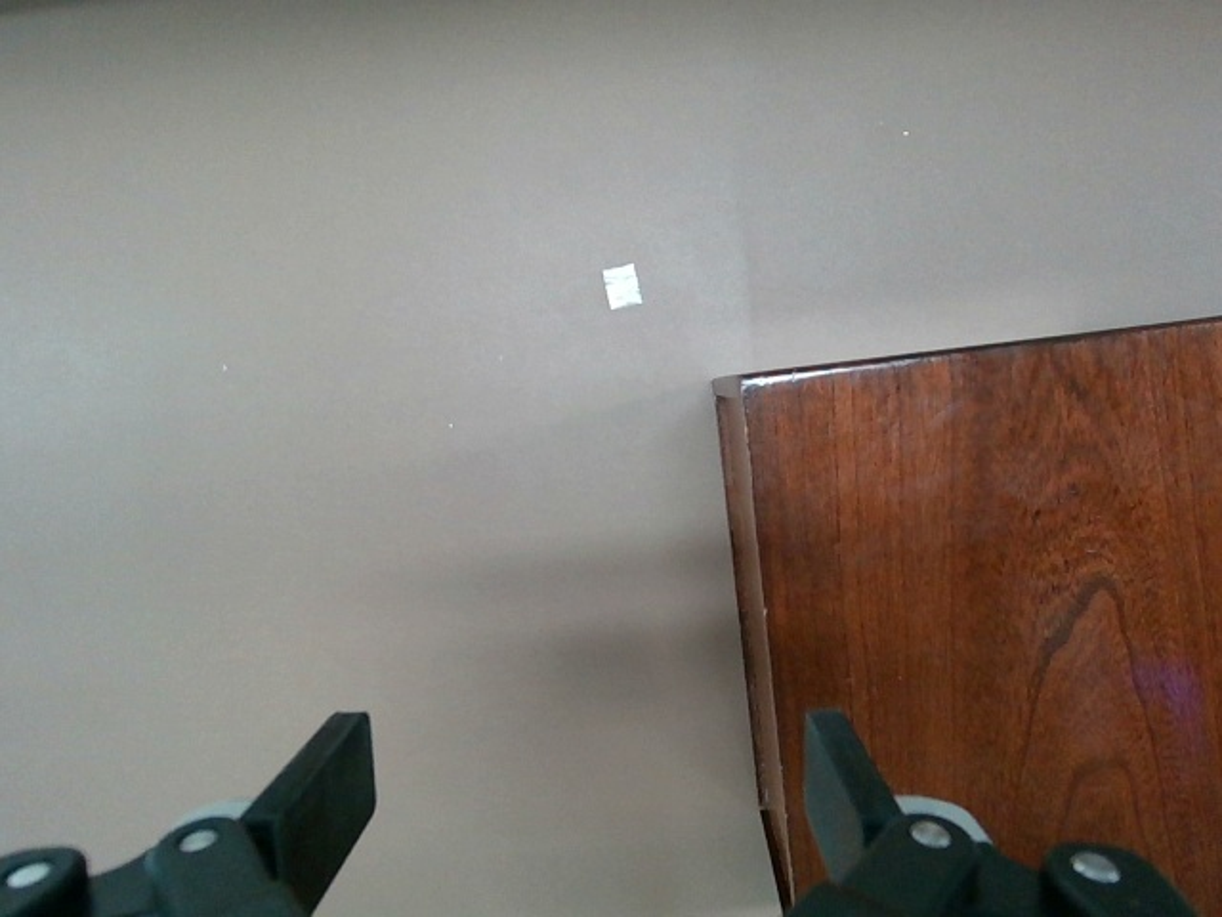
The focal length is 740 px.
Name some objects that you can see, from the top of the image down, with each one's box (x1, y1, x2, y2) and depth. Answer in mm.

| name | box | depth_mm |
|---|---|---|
| small white paper square | [603, 264, 643, 309] | 539 |
| brown wooden box | [714, 321, 1222, 913] | 342 |

